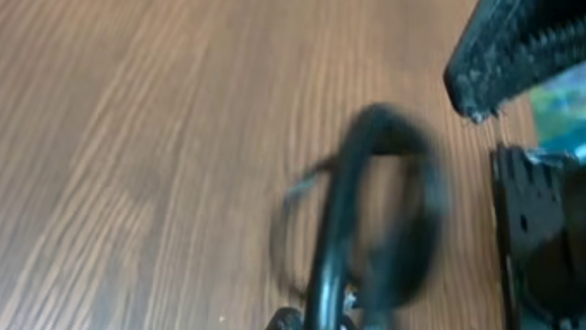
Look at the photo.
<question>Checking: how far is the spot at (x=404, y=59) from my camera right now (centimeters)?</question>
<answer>60.4 centimeters.</answer>
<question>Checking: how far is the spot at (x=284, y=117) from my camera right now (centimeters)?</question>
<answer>52.4 centimeters.</answer>
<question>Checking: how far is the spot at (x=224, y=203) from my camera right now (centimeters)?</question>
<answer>46.1 centimeters.</answer>
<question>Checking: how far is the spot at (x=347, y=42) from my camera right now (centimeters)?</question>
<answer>60.1 centimeters.</answer>
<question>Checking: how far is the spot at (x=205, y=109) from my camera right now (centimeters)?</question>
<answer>50.9 centimeters.</answer>
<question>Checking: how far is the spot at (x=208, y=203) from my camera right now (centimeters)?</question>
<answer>45.8 centimeters.</answer>
